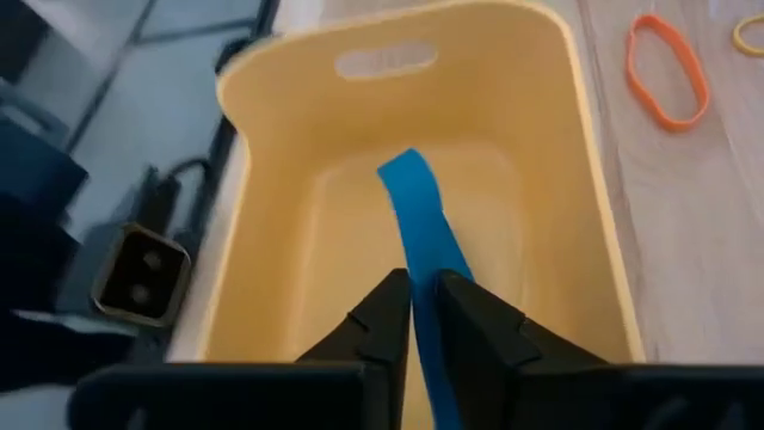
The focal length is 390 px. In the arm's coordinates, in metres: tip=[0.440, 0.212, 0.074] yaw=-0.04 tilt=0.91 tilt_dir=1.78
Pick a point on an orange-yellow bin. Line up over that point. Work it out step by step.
Orange-yellow bin: at (486, 108)
Where the gripper would land: (421, 282)
Error right in the picture: about 0.027 m
Error up in the picture: about 0.097 m
Picture right, in the arm's axes = (cos(yaw), sin(yaw)) = (cos(-0.04), sin(-0.04)) = (0.999, -0.040)
Picture up, in the arm's axes = (-sin(yaw), cos(yaw)) = (0.040, 0.999)
Move = error right * picture right + error up * picture up = 0.027 * (0.999, -0.040) + 0.097 * (0.040, 0.999) = (0.031, 0.096) m
Goal = tip + move = (0.440, 0.212) + (0.031, 0.096) = (0.471, 0.308) m
Length of the move = sqrt(0.031^2 + 0.096^2) = 0.101 m
Lined up to begin with (within 0.02 m)? 0.101 >= 0.02, so no
